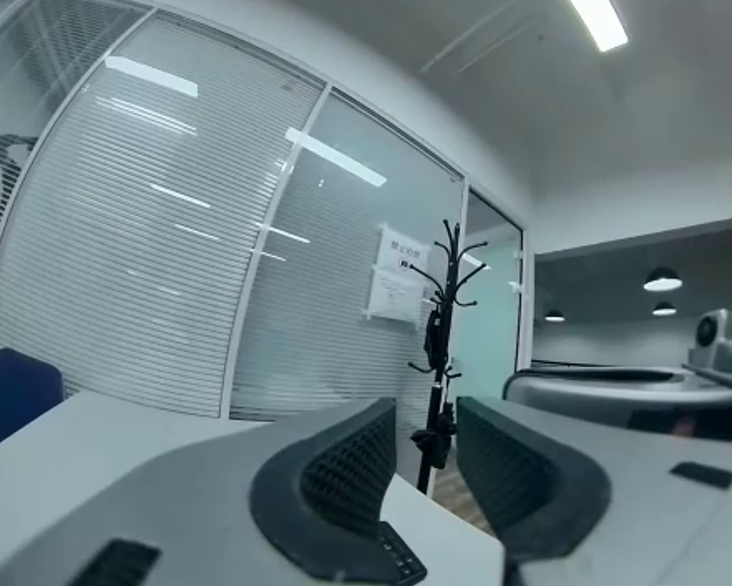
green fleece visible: no
camera-to-coat stand located at (439, 346) distance: 1.03 metres
